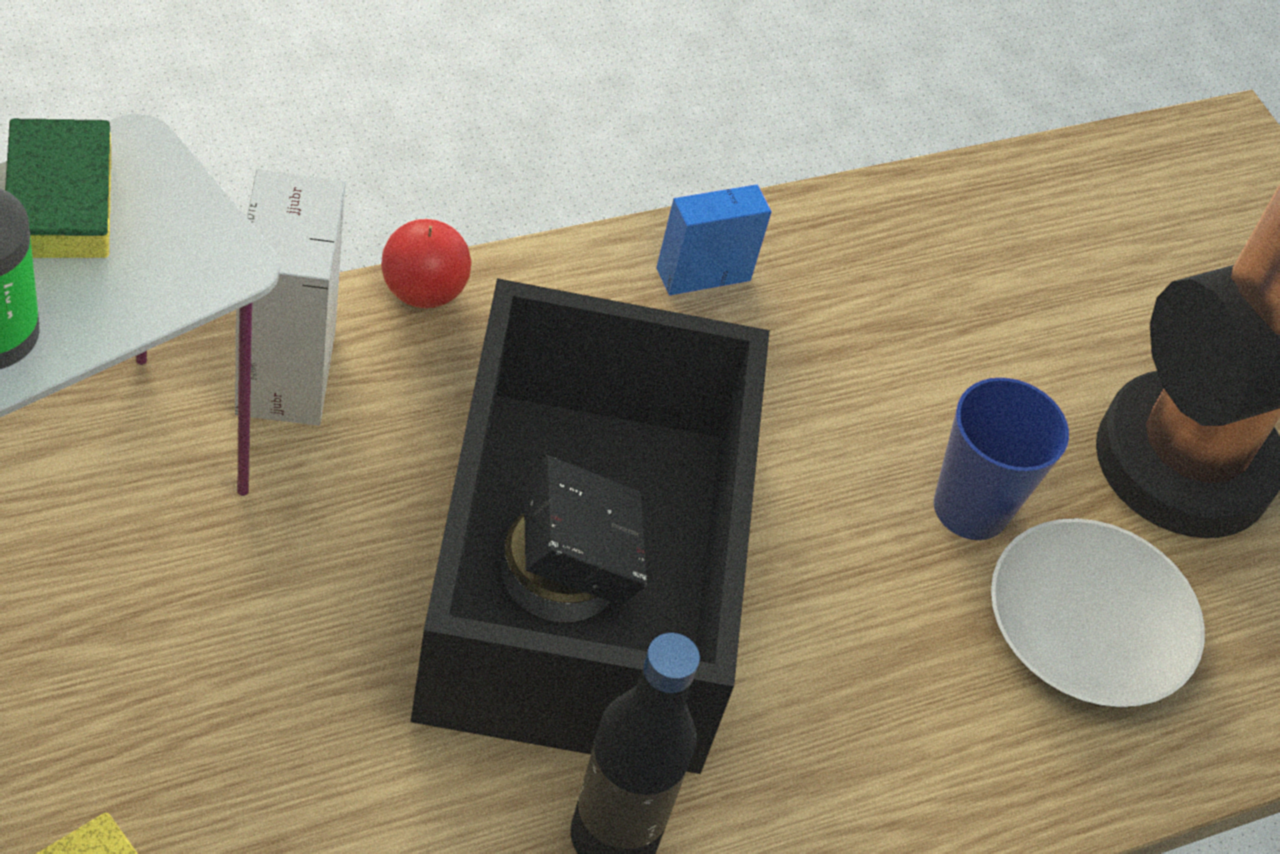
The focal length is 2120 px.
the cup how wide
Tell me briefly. Approximately 8 centimeters.
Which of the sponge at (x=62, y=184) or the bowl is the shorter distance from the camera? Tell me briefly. The sponge, it seems.
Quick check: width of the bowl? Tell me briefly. Maybe 16 centimeters.
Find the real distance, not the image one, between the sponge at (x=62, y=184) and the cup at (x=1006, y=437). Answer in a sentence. The distance is about 71 centimeters.
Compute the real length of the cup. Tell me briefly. Around 12 centimeters long.
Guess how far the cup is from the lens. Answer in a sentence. I'd say 159 centimeters.
